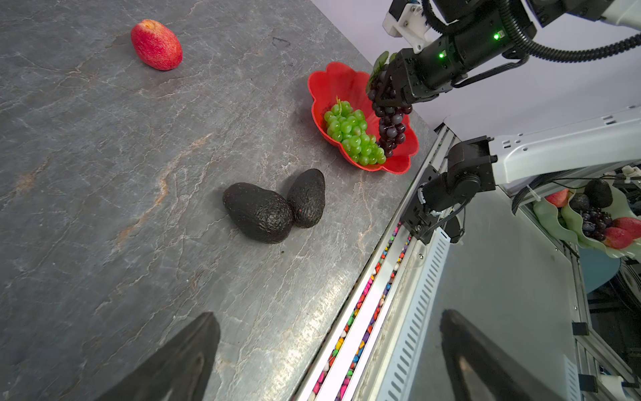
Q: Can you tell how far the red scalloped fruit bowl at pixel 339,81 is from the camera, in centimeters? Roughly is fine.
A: 47
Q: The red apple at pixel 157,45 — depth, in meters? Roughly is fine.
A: 0.30
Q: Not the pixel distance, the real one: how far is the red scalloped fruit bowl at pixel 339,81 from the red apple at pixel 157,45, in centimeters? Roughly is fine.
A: 31
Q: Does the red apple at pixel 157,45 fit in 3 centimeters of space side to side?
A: no
